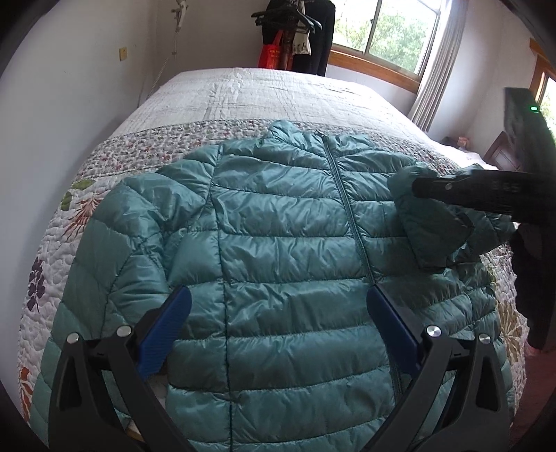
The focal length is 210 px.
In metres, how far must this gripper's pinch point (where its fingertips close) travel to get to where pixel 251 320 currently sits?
0.047

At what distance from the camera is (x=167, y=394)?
0.378 ft

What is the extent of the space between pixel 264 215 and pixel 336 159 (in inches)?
6.16

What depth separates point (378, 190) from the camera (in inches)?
10.66

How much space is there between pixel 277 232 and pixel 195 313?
0.110 metres

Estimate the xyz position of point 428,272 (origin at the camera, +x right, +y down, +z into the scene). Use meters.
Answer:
(0.173, 0.048, 0.201)

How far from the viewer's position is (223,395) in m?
0.121

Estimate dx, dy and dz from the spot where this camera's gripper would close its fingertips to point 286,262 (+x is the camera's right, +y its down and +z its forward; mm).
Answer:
(7, -6, 64)

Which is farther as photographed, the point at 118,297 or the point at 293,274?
the point at 293,274

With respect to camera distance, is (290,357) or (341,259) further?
(341,259)

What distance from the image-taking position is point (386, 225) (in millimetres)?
241

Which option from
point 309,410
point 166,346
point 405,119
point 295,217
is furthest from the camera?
point 405,119

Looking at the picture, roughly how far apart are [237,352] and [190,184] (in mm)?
185

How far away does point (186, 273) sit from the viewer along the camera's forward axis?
0.170m

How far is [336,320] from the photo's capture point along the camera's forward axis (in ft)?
0.537

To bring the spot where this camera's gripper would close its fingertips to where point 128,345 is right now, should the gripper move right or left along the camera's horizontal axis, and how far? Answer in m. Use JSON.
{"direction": "left", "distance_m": 0.055}

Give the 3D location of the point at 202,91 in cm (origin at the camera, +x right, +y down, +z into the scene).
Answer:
(-23.6, -43.2, 53.7)

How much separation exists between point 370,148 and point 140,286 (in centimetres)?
36.8

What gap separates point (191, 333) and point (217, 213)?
0.124 meters

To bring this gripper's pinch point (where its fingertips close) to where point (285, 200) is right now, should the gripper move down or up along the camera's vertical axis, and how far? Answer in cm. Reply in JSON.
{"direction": "up", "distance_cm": 6.8}

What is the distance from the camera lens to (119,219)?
0.530 feet

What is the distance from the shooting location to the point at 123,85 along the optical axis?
86.3cm

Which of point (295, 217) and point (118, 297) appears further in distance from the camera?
point (295, 217)

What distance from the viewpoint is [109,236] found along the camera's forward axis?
152mm

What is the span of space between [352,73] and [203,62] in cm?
122.9

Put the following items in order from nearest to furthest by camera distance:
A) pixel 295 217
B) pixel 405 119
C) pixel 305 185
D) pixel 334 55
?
pixel 295 217
pixel 305 185
pixel 405 119
pixel 334 55

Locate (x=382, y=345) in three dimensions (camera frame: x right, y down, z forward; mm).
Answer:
(92, 102, 156)
